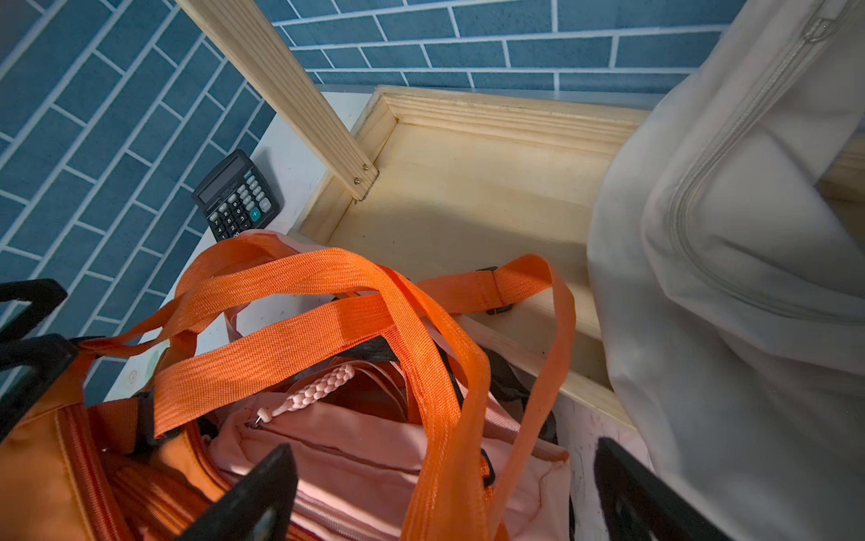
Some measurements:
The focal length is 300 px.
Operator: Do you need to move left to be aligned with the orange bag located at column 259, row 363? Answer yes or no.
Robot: Yes
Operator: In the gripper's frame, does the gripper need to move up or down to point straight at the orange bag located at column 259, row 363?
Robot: Down
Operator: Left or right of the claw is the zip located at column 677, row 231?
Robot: Right
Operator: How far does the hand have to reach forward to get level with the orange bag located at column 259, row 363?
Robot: 9.4 cm
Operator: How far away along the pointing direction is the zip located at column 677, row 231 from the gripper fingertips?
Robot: 13.9 cm
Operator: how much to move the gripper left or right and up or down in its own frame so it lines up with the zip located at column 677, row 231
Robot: Right 16.3 cm, up 2.3 cm
